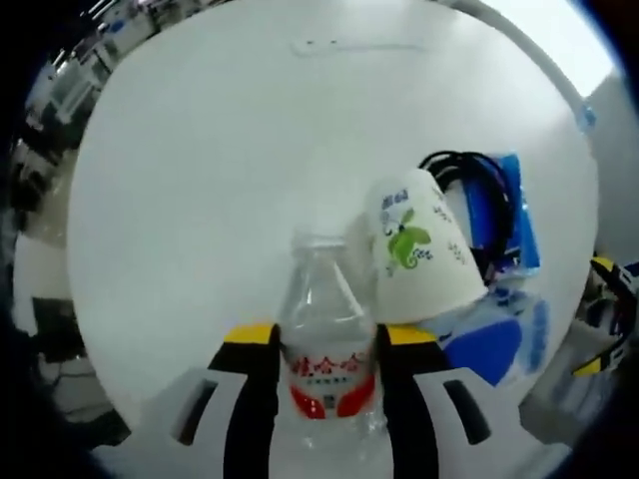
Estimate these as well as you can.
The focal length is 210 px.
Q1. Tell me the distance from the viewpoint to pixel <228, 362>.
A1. Seen from the camera, pixel <228, 362> lies at a depth of 66 mm.

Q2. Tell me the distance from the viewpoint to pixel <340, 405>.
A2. Seen from the camera, pixel <340, 405> lies at a depth of 81 mm.

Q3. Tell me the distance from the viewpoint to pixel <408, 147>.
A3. Seen from the camera, pixel <408, 147> lies at a depth of 176 mm.

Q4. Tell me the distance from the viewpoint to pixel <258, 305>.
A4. Seen from the camera, pixel <258, 305> lies at a depth of 140 mm.

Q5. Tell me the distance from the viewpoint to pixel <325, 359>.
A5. Seen from the camera, pixel <325, 359> lies at a depth of 83 mm.

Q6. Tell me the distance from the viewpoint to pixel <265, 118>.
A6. Seen from the camera, pixel <265, 118> lies at a depth of 173 mm.

